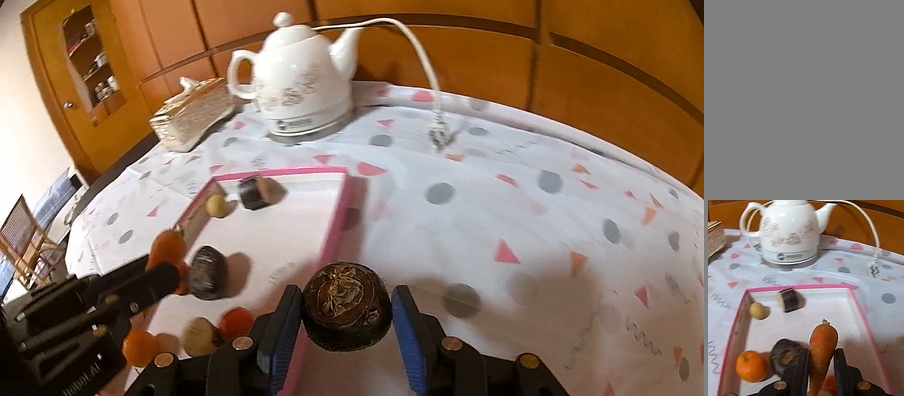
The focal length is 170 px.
**Question:** What's the length of the vector from the dark round fruit at pixel (784, 356) to the white electric teapot at pixel (792, 232), in centimetres? No need to be exact. Return JSON.
**Answer:** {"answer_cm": 26}

**Question:** The dark round fruit at pixel (784, 356) is how far from the camera, in centimetres? No need to be exact. Return JSON.
**Answer:** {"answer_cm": 18}

**Question:** Using depth, how far is the orange carrot at pixel (822, 353) from the small tan fruit at pixel (757, 310), in centimetres? No need to be exact. Return JSON.
**Answer:** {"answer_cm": 17}

**Question:** Which is closer to the camera if you compare the orange carrot at pixel (822, 353) and the spot at pixel (766, 293)? Return JSON.
**Answer:** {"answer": "orange carrot at pixel (822, 353)"}

**Question:** Work out how far the spot at pixel (708, 276) is from the spot at pixel (766, 293). (in centimetres) No need to be exact. Return JSON.
**Answer:** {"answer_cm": 20}

**Question:** Okay, the small tan fruit at pixel (757, 310) versus the white electric teapot at pixel (792, 232): which one's closer to the camera? Return JSON.
**Answer:** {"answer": "small tan fruit"}

**Question:** Estimate how far from the lens the spot at pixel (832, 212) is. (in centimetres) No need to be exact. Return JSON.
**Answer:** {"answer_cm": 43}

**Question:** how far away is the spot at pixel (734, 379) from the camera in this shot
(in centimetres) No need to be exact. Return JSON.
**Answer:** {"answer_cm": 17}

